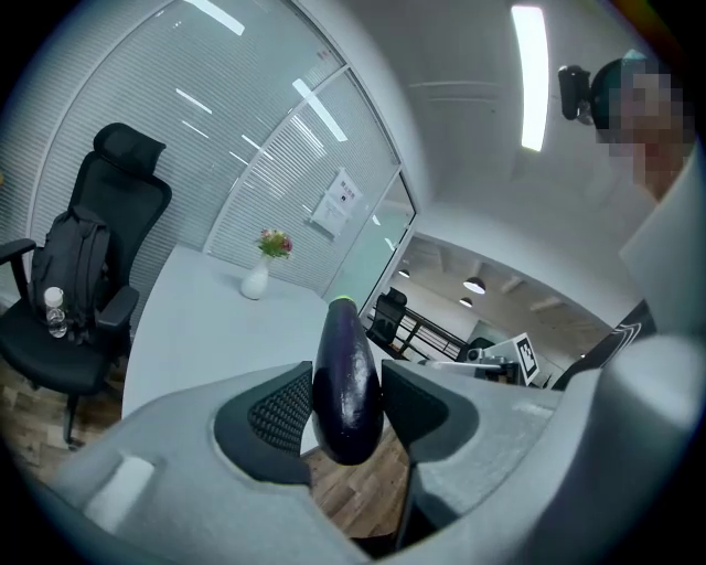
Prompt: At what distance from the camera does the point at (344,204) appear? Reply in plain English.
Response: Measured from the camera, the point at (344,204) is 4.6 ft away.

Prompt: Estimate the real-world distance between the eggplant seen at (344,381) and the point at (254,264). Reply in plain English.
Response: Between the eggplant seen at (344,381) and the point at (254,264), the distance is 3.8 ft.

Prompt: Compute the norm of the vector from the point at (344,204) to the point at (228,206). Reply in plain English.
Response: Straight-line distance, the point at (344,204) to the point at (228,206): 3.0 ft.

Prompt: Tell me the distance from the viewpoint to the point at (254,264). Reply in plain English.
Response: In camera coordinates, the point at (254,264) has a depth of 3.4 ft.

